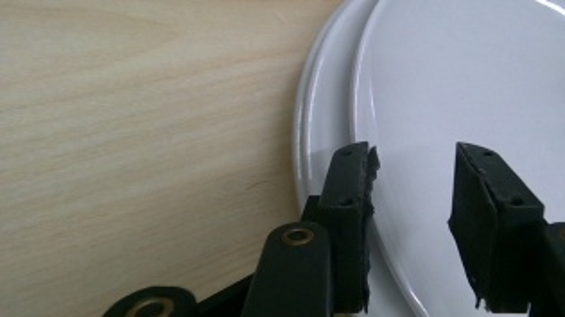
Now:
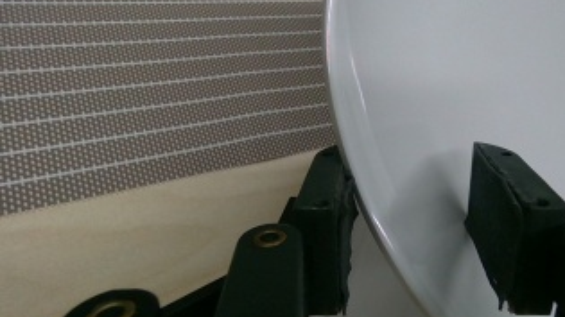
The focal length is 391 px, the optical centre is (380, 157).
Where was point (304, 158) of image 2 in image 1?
out of view
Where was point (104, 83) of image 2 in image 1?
out of view
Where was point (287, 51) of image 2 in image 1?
out of view
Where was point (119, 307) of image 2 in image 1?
on the gripper
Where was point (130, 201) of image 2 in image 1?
out of view
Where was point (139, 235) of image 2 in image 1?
[78, 17]
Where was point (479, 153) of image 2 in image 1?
on the gripper
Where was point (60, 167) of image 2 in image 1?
out of view
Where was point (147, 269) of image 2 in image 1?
[94, 59]
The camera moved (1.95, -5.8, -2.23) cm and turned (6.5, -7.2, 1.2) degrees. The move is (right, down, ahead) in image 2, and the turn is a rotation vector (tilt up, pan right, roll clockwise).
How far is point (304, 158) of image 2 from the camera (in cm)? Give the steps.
In image 1: out of view, so can't triangulate
Depth ≈ 19.9 cm
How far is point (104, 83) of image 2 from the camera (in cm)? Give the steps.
In image 1: out of view, so can't triangulate
Depth ≈ 17.6 cm
